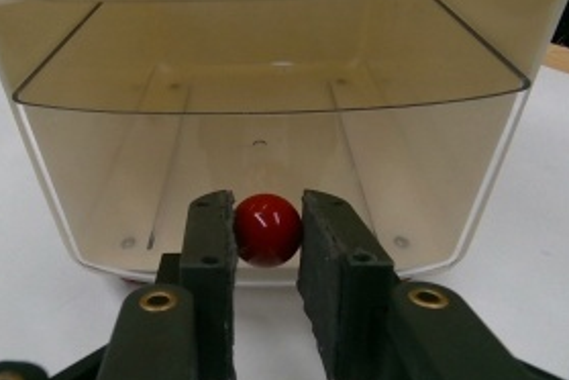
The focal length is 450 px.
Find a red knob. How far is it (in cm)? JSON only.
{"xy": [266, 229], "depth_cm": 9.5}
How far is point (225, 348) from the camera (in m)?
0.074
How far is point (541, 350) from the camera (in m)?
0.138
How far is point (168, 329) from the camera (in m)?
0.062
